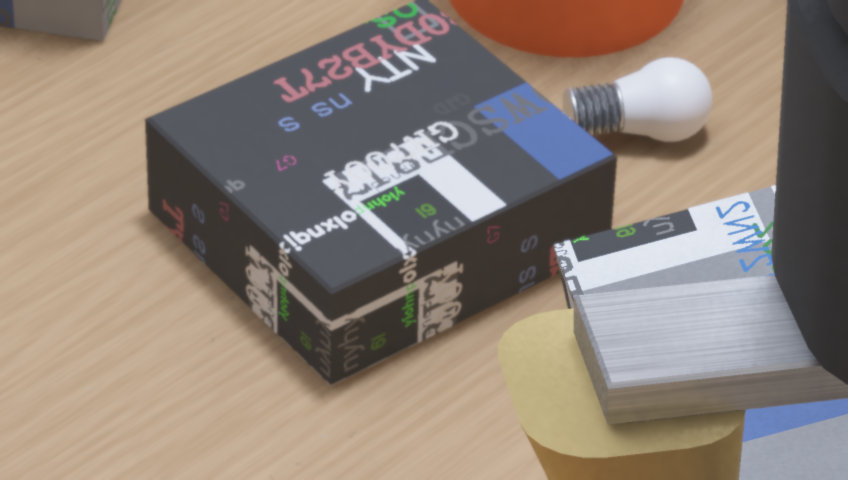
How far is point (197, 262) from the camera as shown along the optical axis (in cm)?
78.0

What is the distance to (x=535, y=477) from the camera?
0.731 metres

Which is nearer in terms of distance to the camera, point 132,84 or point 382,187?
point 382,187

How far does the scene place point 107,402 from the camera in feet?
2.446

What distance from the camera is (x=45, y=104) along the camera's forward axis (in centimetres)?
82.1

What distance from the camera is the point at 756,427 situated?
18.34 inches

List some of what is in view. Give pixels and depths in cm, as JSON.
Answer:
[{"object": "box", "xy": [376, 186], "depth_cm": 75.8}]

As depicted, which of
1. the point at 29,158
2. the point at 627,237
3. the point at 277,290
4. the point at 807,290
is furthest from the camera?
the point at 29,158

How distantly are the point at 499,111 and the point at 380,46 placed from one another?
35 mm

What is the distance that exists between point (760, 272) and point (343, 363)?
0.866 feet

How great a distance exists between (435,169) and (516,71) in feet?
0.259

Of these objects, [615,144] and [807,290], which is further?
[615,144]

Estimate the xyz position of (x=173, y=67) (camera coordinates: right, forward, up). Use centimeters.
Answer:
(-6.0, 83.3, 4.1)

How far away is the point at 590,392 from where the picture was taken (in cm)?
39.9

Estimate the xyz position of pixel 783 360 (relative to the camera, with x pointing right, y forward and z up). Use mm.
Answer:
(41, 393, -14)

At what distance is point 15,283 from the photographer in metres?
0.773

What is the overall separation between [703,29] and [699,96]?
4.8cm

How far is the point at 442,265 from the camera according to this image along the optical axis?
751mm
